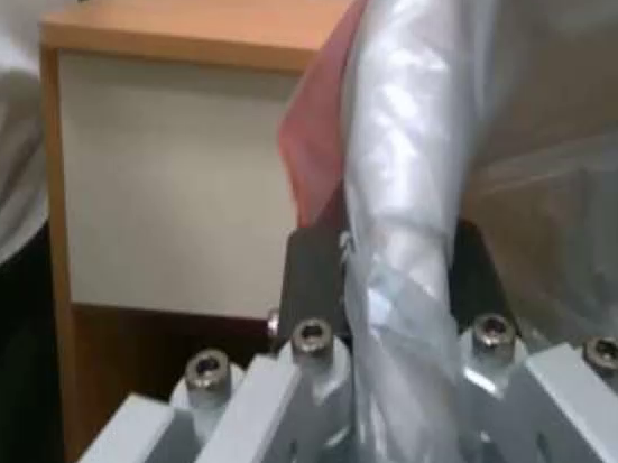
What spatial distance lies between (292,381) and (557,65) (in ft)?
0.364

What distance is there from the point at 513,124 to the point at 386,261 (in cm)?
7.9

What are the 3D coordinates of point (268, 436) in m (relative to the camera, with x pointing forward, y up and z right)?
(0.083, -0.022, -0.006)

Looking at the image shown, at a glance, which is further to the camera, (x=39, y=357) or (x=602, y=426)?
(x=39, y=357)

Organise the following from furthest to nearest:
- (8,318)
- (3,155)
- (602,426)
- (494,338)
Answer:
(8,318), (3,155), (494,338), (602,426)

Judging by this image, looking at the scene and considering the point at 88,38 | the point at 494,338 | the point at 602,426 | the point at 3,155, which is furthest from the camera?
the point at 3,155

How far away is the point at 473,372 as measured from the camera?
98 mm

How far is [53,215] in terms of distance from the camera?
422 mm

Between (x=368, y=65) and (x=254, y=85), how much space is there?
27.4cm

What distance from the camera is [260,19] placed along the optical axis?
17.78 inches

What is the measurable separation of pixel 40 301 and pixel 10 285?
8.0 centimetres

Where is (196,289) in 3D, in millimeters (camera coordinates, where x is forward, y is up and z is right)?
(437, -33, -86)

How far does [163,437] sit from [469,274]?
66 millimetres

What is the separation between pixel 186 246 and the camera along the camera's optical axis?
42.6 cm

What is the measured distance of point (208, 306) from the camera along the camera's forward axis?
440mm

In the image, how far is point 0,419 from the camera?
590 millimetres

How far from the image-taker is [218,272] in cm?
43.2

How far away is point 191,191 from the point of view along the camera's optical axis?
0.412 metres

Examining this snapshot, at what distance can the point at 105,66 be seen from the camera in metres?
0.384

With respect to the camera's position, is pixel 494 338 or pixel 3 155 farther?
pixel 3 155

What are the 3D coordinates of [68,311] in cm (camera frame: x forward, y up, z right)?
(44.5, -4.6, -18.8)

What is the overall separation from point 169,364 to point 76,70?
1.387 feet

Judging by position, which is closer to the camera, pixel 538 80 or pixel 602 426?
pixel 602 426
